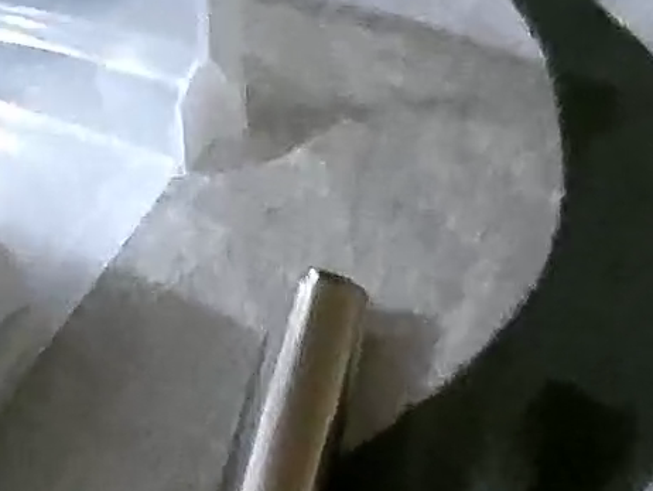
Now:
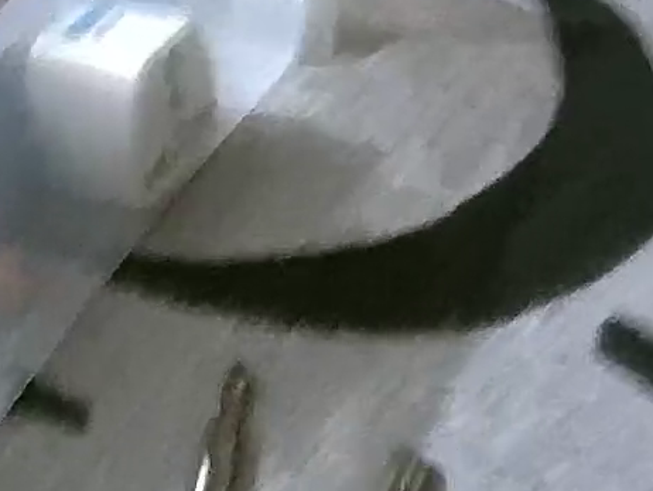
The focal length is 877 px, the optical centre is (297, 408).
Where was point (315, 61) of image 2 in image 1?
[212, 169]
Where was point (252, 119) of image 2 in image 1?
[114, 275]
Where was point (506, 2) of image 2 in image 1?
[495, 49]
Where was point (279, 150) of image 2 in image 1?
[150, 326]
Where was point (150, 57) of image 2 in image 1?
out of view
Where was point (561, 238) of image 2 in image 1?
[543, 473]
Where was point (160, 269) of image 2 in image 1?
out of view
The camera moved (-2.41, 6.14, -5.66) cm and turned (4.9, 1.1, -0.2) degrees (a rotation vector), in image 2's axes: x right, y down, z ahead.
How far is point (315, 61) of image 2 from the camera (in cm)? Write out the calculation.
Match in image 1: (212, 169)
Lens distortion: too large to triangulate
Estimated depth ≈ 22.9 cm
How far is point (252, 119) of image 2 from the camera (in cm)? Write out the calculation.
Match in image 1: (114, 275)
Lens distortion: too large to triangulate
Estimated depth ≈ 21.4 cm
